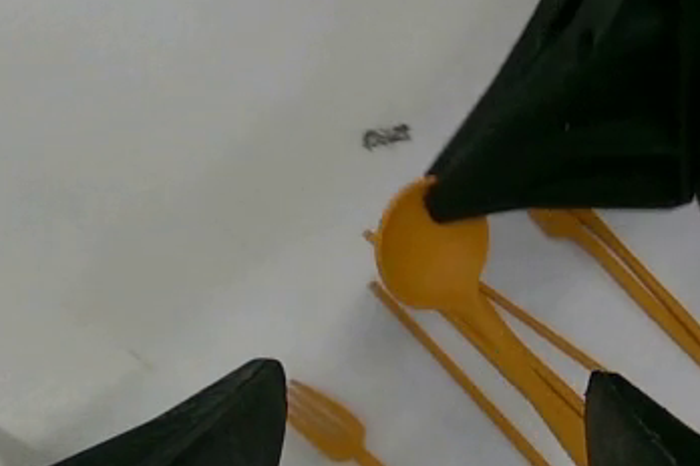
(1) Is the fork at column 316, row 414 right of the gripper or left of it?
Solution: Left
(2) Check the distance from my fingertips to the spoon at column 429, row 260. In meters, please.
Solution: 0.106 m
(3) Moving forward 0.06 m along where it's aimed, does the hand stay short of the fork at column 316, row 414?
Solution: Yes
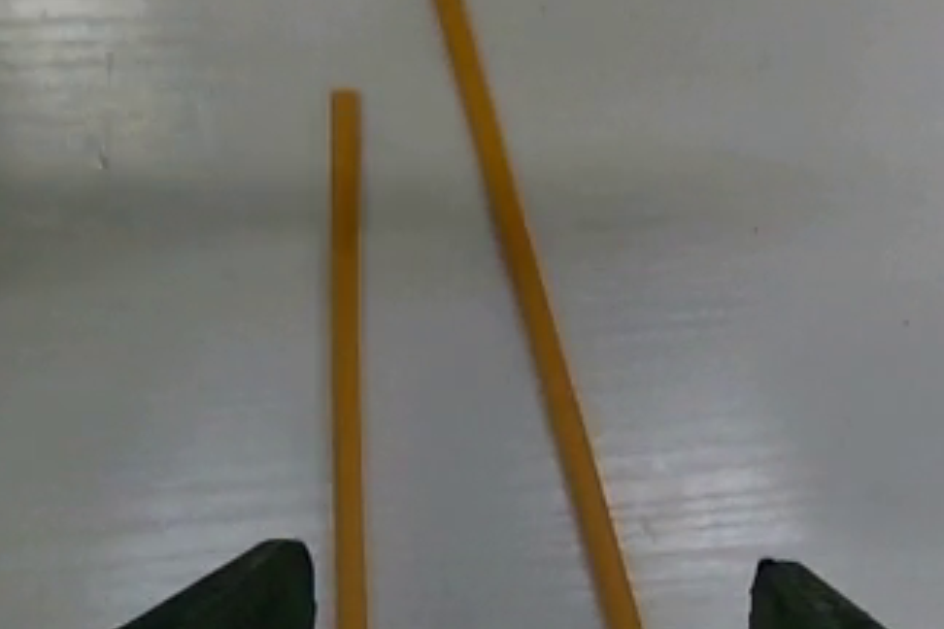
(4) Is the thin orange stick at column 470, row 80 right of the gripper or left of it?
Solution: Left
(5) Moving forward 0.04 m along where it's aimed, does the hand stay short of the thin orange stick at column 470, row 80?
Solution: Yes
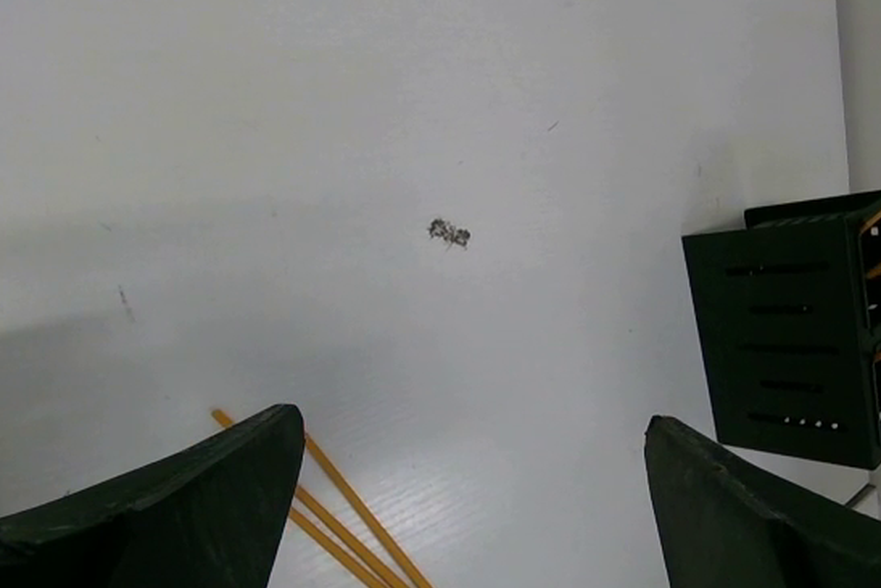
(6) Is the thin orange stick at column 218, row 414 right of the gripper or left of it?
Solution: Left
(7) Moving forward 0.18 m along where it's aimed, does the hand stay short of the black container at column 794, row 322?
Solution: Yes
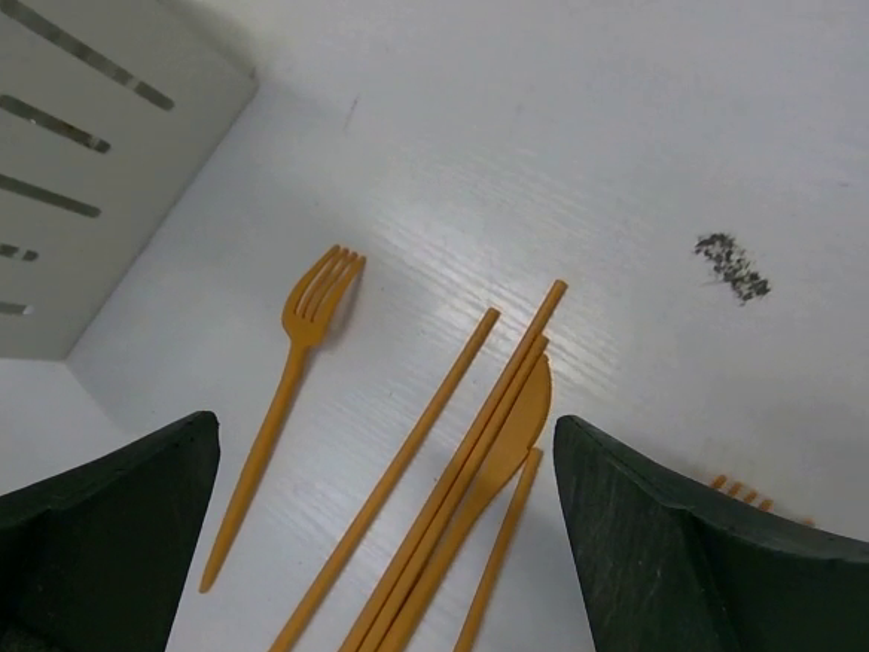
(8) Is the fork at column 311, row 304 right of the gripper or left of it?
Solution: Left
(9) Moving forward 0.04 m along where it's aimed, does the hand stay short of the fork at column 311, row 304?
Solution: Yes
